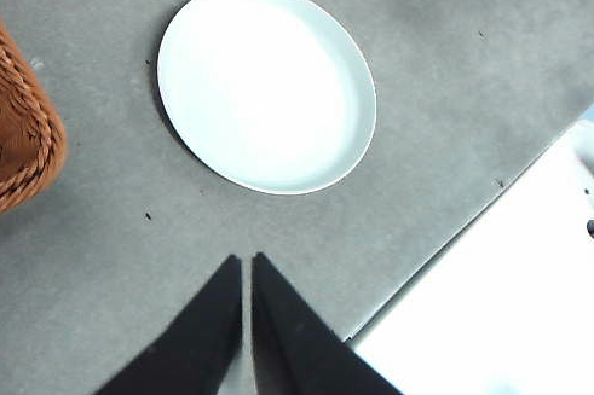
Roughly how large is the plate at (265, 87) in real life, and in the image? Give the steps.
True size ≈ 19.0 cm
Opposite edges: (183, 6), (349, 172)
Apparent size = √((349 − 183)² + (172 − 6)²) = 235 px
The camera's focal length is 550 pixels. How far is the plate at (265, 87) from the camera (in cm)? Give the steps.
Distance = focal length × true size / apparent size = 550 × 19.0 / 235 = 44.5 cm
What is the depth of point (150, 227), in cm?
38.5
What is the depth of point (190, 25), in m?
0.45
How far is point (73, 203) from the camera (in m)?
0.37
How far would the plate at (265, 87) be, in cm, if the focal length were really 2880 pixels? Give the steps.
Distance = focal length × true size / apparent size = 2880 × 19.0 / 235 = 232.9 cm
